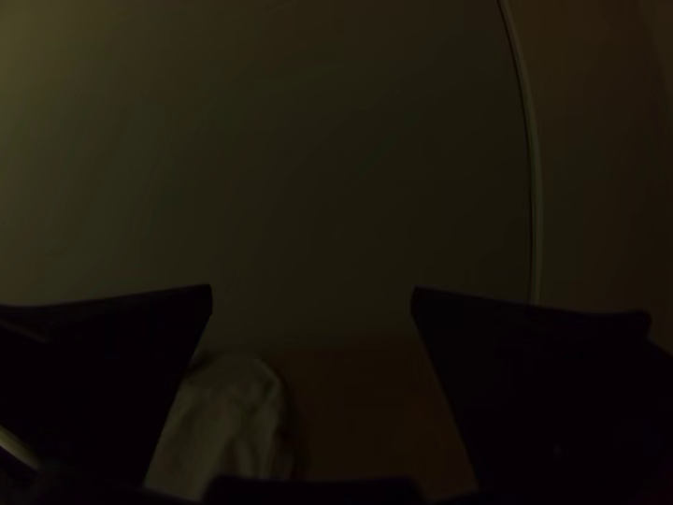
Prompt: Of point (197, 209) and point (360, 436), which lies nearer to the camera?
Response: point (360, 436)

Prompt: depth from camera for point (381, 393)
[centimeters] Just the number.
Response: 42

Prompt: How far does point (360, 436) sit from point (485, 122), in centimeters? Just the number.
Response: 61

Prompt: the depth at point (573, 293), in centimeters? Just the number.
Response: 58

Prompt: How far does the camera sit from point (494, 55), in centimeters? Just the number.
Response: 56

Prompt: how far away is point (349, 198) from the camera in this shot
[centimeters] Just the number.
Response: 57

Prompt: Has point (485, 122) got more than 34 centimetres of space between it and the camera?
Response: yes

